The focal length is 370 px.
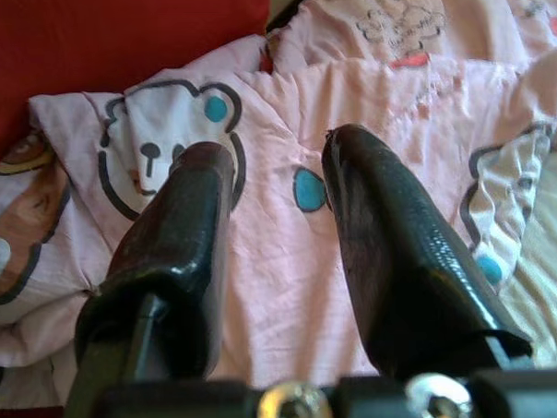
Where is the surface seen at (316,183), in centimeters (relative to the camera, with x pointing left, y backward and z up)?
(-4.0, -39.8, 2.8)

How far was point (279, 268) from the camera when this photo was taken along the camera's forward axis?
351 millimetres

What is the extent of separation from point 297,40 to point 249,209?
34.9 centimetres

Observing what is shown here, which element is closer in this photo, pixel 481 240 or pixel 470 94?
pixel 481 240

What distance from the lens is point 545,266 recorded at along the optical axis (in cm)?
37.3

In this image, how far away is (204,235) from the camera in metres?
0.07

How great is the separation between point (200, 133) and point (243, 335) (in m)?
0.21

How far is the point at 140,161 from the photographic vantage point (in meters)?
0.36

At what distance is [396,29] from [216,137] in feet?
1.32

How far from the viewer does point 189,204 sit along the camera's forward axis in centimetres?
6.6

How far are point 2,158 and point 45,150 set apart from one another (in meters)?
0.04

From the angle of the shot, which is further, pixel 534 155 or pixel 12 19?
pixel 534 155

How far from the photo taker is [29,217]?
1.148 ft

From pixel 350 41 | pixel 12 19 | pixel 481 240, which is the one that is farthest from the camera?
pixel 350 41

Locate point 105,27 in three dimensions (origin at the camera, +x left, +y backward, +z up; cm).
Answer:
(18.5, -38.4, 19.3)

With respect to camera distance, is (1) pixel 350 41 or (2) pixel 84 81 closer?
(2) pixel 84 81

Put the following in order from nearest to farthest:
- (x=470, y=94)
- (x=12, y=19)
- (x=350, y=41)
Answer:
(x=12, y=19), (x=470, y=94), (x=350, y=41)

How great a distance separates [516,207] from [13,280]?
19.47 inches

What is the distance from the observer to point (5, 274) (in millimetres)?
324

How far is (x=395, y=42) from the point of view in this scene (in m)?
0.58

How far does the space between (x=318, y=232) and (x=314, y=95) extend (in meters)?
0.18

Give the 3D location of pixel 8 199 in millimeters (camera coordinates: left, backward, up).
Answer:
(268, -359, 9)

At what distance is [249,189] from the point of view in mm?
380
